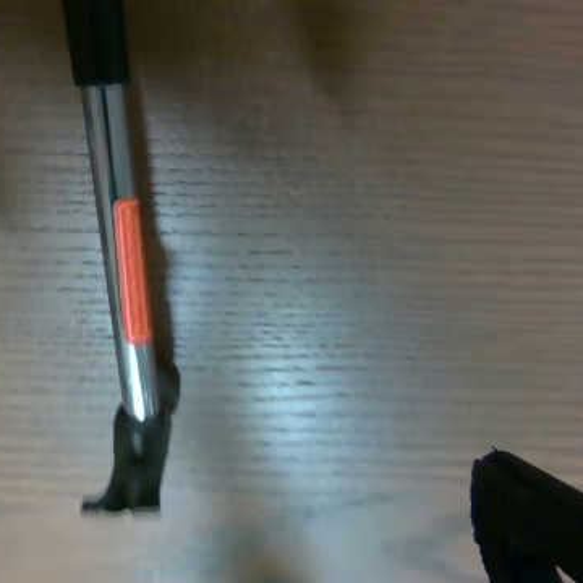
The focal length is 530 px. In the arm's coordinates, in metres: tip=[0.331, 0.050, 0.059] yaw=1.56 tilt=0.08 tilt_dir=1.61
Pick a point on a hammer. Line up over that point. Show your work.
Hammer: pixel (127, 308)
Going straight down, the gripper lands at: (195, 303)
Offset right in the picture: about -0.017 m
Offset up in the picture: about 0.015 m
Picture right, in the arm's axes = (cos(yaw), sin(yaw)) = (cos(1.56), sin(1.56)) = (0.011, 1.000)
Picture up, in the arm's axes = (-sin(yaw), cos(yaw)) = (-1.000, 0.011)
Move = offset right * picture right + offset up * picture up = -0.017 * (0.011, 1.000) + 0.015 * (-1.000, 0.011) = (-0.015, -0.017) m
New position = tip + move = (0.331, 0.050) + (-0.015, -0.017) = (0.316, 0.033) m
Length of the move = sqrt((-0.015)^2 + (-0.017)^2) = 0.023 m
Lined up to begin with (within 0.02 m)? 0.023 >= 0.02, so no
